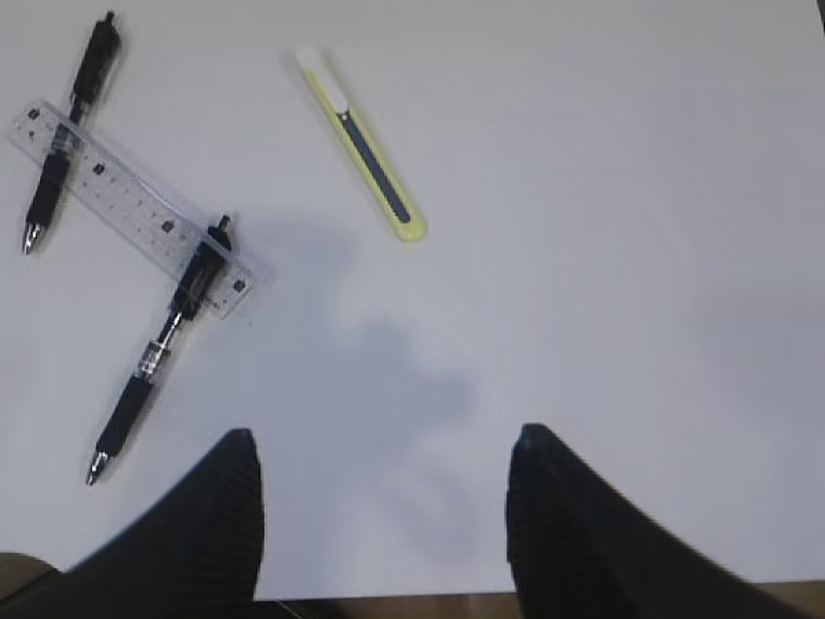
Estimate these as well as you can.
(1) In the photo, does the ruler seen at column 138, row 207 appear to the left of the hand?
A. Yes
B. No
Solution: A
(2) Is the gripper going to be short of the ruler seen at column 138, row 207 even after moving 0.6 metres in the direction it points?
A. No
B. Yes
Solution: A
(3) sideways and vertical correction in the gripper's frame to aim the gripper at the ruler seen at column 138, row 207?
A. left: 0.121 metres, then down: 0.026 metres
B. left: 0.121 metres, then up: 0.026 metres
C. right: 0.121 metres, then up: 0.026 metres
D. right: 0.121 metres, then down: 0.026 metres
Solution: A
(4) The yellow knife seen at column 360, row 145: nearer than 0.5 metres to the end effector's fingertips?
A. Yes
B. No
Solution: A
